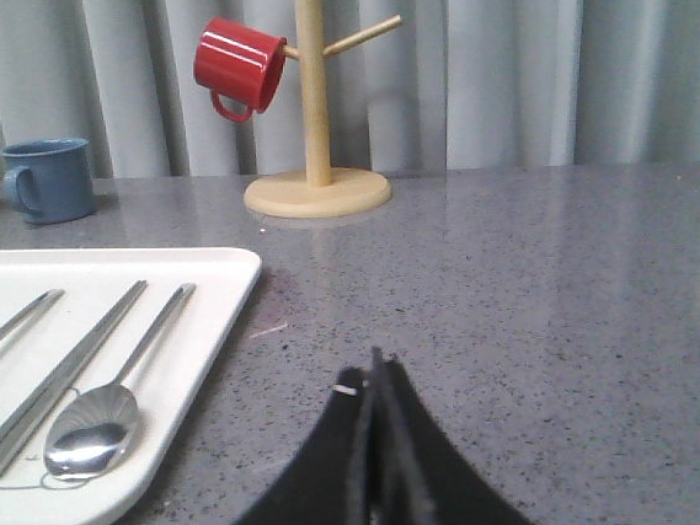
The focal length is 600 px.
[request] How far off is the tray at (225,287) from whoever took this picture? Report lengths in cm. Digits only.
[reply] 41.9
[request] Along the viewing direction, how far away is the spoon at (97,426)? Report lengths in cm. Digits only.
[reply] 26.6
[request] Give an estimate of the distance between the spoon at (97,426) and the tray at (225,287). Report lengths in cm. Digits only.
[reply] 16.3
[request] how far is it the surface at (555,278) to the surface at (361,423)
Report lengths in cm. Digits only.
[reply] 35.0
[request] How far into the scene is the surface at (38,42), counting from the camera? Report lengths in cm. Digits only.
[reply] 68.1
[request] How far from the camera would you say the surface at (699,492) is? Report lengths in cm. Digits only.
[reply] 22.8
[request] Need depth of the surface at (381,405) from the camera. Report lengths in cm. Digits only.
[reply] 9.6
